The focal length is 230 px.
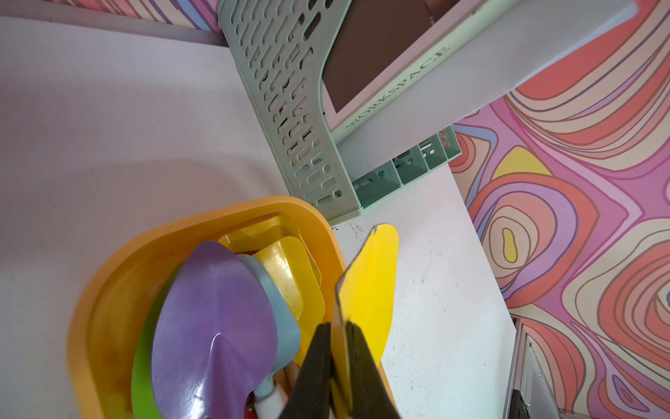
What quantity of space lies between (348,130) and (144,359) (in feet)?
0.716

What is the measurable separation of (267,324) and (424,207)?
15.39 inches

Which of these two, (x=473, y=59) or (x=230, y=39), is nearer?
(x=473, y=59)

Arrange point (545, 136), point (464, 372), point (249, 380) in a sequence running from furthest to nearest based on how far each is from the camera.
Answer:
point (545, 136) → point (464, 372) → point (249, 380)

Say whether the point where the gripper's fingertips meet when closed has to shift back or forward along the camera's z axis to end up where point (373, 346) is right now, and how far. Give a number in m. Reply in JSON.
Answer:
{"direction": "forward", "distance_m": 0.026}

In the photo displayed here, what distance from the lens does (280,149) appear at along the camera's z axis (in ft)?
0.849

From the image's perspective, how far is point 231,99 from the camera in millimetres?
253

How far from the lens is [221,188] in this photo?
0.222 metres

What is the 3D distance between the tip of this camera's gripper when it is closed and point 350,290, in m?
0.019

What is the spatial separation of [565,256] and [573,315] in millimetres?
153

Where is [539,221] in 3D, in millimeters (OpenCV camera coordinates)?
(500, 36, 576)

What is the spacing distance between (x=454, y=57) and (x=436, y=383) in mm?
403

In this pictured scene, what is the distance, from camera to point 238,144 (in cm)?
24.5

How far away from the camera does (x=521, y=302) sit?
0.656 m

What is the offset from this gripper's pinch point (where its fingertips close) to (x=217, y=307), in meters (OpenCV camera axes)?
(-0.076, 0.010, 0.055)

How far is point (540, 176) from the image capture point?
55.1 centimetres

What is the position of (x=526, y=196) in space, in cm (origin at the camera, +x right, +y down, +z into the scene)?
(47.1, -2.1, 57.9)

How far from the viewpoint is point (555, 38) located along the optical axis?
0.421 feet

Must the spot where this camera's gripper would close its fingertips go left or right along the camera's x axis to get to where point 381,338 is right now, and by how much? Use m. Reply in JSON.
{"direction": "right", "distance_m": 0.024}

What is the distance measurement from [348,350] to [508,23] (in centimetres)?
19.0

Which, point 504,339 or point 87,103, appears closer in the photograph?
point 87,103

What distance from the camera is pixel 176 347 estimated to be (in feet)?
0.447

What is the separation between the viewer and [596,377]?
0.594 metres

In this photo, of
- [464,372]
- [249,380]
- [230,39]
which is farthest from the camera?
[464,372]

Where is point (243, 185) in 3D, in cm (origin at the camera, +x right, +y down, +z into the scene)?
(-9.4, -1.9, 23.6)

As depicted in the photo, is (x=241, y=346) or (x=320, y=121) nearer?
(x=241, y=346)

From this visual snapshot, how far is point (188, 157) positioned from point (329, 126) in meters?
0.129
